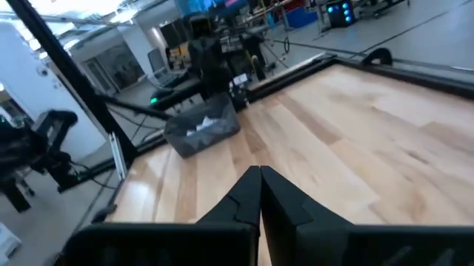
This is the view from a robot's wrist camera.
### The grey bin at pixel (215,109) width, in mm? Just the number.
187

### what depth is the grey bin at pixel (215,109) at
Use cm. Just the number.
72.9

